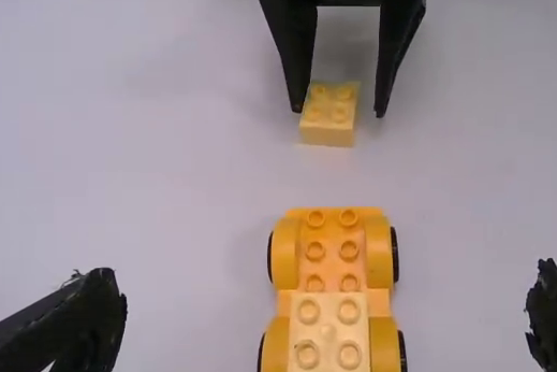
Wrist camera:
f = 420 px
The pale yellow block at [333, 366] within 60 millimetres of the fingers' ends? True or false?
false
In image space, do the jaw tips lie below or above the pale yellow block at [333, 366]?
above
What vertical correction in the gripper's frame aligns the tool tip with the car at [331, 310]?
64 millimetres down
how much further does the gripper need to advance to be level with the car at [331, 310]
around 53 millimetres
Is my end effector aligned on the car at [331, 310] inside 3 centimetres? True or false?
false
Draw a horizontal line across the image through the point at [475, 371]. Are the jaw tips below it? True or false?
false
